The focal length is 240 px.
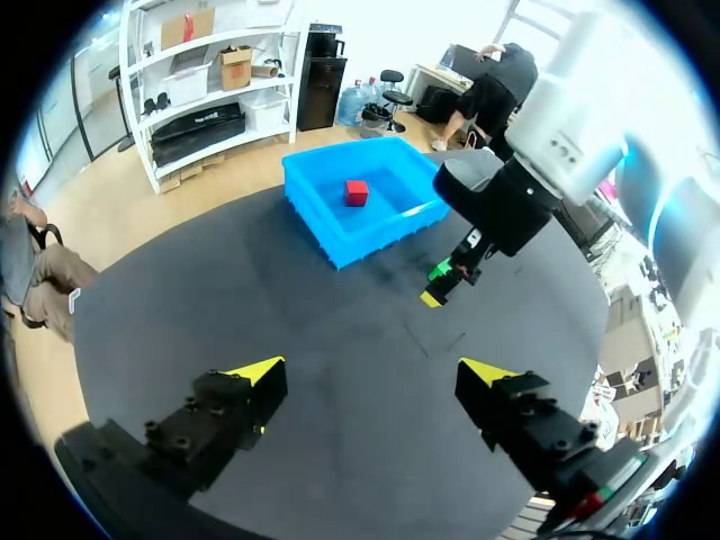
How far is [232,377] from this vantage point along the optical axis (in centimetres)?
7.3

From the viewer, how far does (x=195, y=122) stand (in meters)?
1.008

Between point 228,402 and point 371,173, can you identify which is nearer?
point 228,402

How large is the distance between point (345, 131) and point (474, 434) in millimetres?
2185

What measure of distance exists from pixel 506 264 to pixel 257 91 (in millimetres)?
1966

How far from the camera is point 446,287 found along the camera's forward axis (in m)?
0.234

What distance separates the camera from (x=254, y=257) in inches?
10.94

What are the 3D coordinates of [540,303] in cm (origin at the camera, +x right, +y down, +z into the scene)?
(32.6, 5.4, 36.8)

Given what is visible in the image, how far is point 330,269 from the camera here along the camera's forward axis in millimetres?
296

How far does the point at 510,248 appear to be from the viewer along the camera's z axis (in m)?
0.187

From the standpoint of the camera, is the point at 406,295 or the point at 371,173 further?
the point at 371,173

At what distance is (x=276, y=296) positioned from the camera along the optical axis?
10.24 inches

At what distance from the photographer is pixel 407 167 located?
39.3 centimetres

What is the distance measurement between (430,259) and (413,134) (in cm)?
225.8

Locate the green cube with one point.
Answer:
(440, 271)

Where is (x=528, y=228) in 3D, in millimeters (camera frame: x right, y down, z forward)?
(133, -39, 166)

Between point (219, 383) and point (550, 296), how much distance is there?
21.08 inches

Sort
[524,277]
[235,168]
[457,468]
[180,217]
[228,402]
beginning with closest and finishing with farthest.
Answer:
[228,402] → [457,468] → [524,277] → [180,217] → [235,168]
